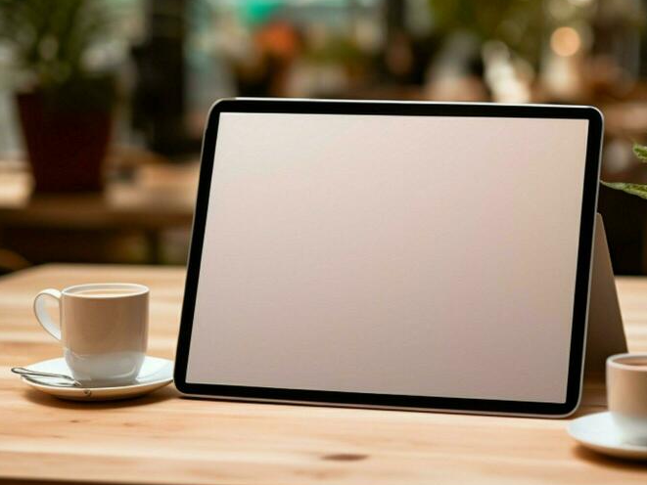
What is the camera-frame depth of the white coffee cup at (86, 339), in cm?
121.9
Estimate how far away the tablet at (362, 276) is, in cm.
123.3
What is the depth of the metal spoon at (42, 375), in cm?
125.8
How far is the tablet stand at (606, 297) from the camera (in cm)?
123.3
